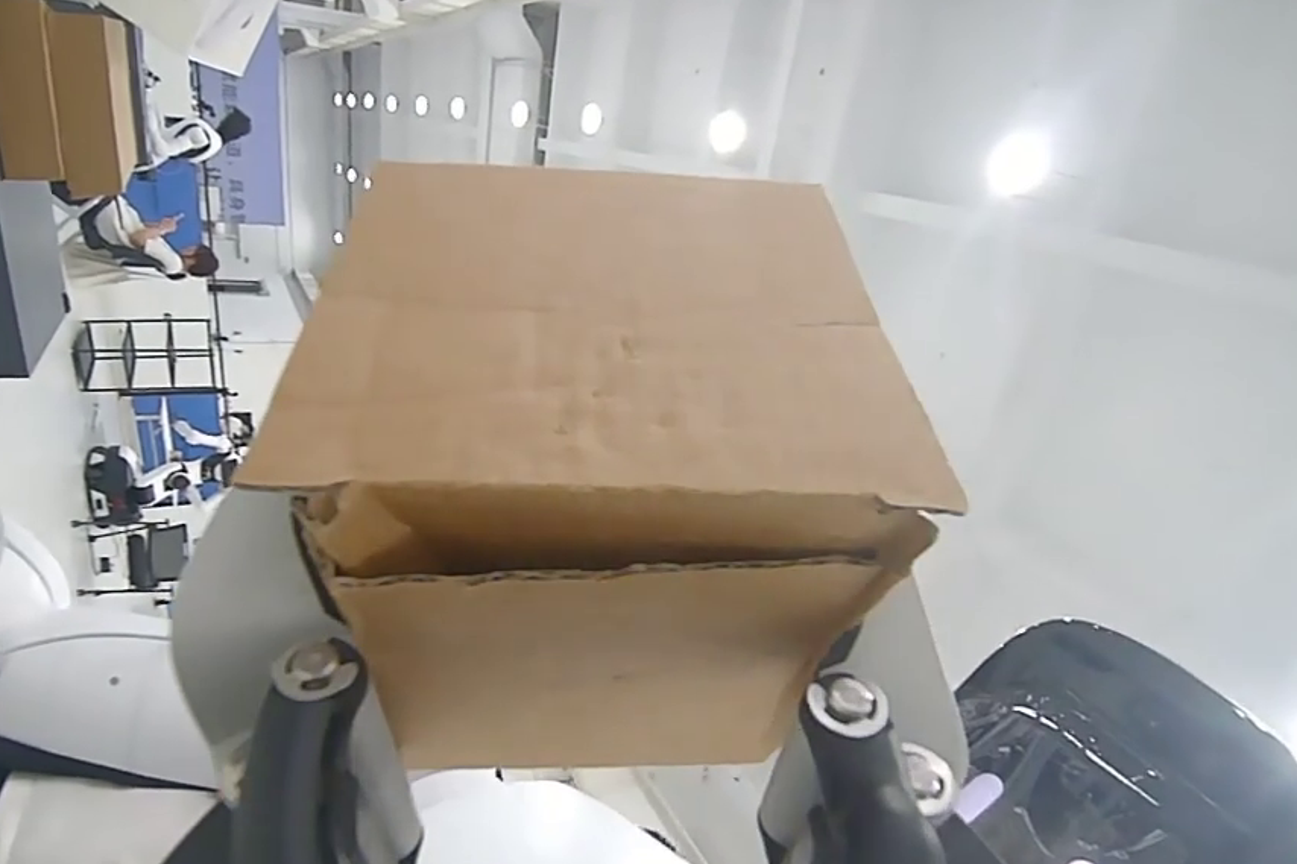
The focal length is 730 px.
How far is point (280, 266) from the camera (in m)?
7.148
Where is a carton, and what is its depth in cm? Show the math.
Location: (597, 363)
Edge pixels: (243, 465), (951, 465)
Size in pixels = 951 − 243 = 708 px
True size ≈ 8.1 cm
Distance = focal length × true size ÷ size in pixels = 730 × 8.1 ÷ 708 = 8.4 cm
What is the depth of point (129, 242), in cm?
450.2
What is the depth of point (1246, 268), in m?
3.679
